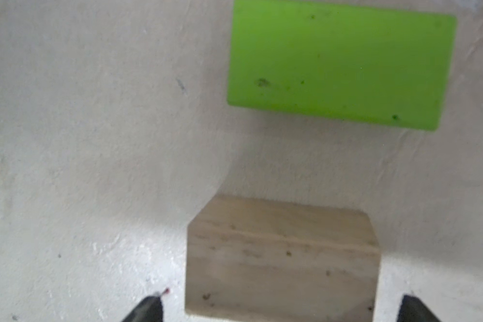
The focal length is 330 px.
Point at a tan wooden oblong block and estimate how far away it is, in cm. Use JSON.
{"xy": [281, 262], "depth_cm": 10.4}
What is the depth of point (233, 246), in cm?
10.5
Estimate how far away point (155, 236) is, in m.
0.135
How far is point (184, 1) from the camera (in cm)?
12.1
